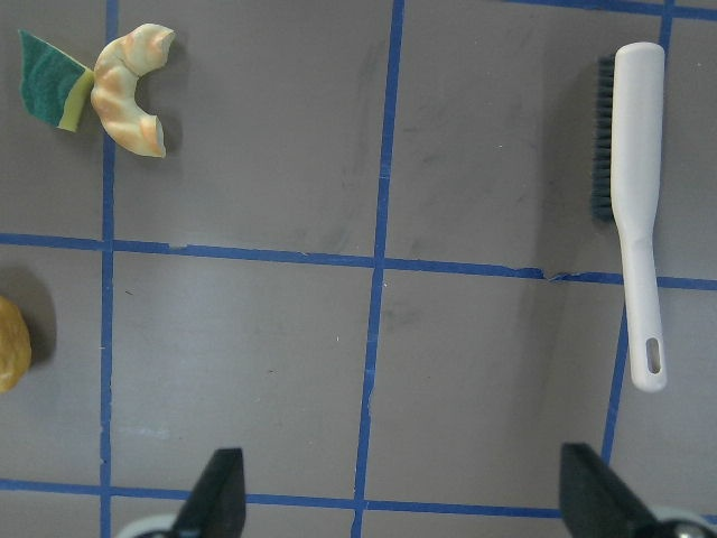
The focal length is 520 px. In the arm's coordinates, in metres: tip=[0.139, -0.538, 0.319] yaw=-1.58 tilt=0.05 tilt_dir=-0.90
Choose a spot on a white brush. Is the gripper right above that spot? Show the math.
White brush: pixel (633, 202)
Going straight down, the gripper lands at: (364, 308)
Offset right in the image ≈ 0.215 m
Offset up in the image ≈ 0.089 m
Image right, in the arm's axes = (cos(yaw), sin(yaw)) = (cos(-1.58), sin(-1.58)) = (-0.009, -1.000)
Image up, in the arm's axes = (-sin(yaw), cos(yaw)) = (1.000, -0.009)
Move = offset right × image right + offset up × image up = 0.215 × (-0.009, -1.000) + 0.089 × (1.000, -0.009) = (0.087, -0.216) m
Goal = tip + move = (0.139, -0.538) + (0.087, -0.216) = (0.226, -0.754) m
Length of the move = √(0.087² + (-0.216)²) = 0.233 m
Lined up (within 0.02 m)? 0.233 ≥ 0.02, so no
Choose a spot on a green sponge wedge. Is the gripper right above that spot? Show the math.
Green sponge wedge: pixel (50, 82)
Going straight down, the gripper lands at: (364, 308)
Offset right in the image ≈ -0.252 m
Offset up in the image ≈ 0.196 m
Image right, in the arm's axes = (cos(yaw), sin(yaw)) = (cos(-1.58), sin(-1.58)) = (-0.009, -1.000)
Image up, in the arm's axes = (-sin(yaw), cos(yaw)) = (1.000, -0.009)
Move = offset right × image right + offset up × image up = -0.252 × (-0.009, -1.000) + 0.196 × (1.000, -0.009) = (0.198, 0.250) m
Goal = tip + move = (0.139, -0.538) + (0.198, 0.250) = (0.337, -0.288) m
Length of the move = √(0.198² + 0.250²) = 0.319 m
Lined up (within 0.02 m)? 0.319 ≥ 0.02, so no
